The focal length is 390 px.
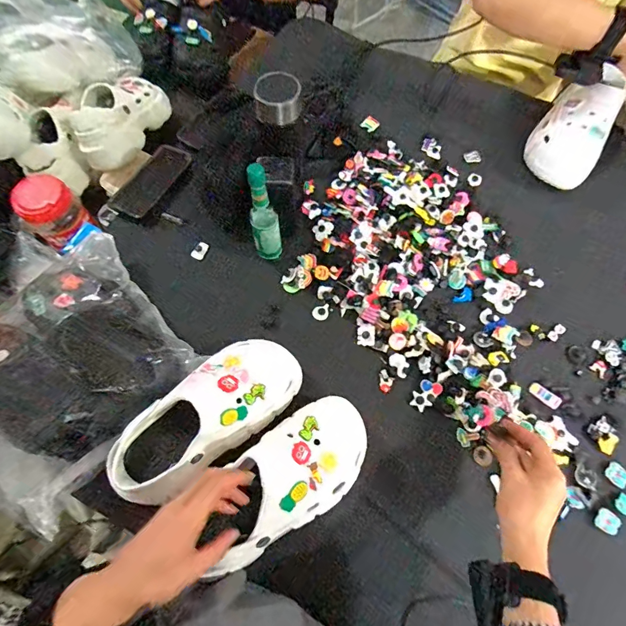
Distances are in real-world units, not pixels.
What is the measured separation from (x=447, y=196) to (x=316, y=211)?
0.738ft

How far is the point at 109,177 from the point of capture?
2.374 feet

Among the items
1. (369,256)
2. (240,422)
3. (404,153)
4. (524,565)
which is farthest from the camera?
(404,153)

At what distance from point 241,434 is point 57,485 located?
0.216 metres

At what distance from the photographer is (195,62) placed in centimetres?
86.9

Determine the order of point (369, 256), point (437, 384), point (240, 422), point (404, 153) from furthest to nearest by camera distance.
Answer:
point (404, 153)
point (369, 256)
point (437, 384)
point (240, 422)

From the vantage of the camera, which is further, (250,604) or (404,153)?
(404,153)

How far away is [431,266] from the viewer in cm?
60.6

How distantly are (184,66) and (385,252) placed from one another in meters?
0.644

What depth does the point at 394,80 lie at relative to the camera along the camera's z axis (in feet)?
2.513

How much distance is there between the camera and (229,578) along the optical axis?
1.339 ft

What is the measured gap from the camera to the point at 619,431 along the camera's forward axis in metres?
0.519

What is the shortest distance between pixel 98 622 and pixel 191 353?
0.952 feet

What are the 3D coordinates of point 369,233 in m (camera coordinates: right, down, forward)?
(0.090, -0.127, 0.616)

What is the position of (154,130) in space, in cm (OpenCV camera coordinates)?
(-31.9, -36.8, 77.9)

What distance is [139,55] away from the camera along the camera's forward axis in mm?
831

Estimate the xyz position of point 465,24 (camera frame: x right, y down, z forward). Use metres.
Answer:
(0.313, -0.592, 0.795)

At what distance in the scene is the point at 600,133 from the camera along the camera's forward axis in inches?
24.29

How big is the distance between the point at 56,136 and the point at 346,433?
705 millimetres

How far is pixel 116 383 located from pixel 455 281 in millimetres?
495

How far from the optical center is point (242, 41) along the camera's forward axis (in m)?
0.918

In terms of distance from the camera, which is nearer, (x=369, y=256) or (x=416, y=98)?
(x=369, y=256)
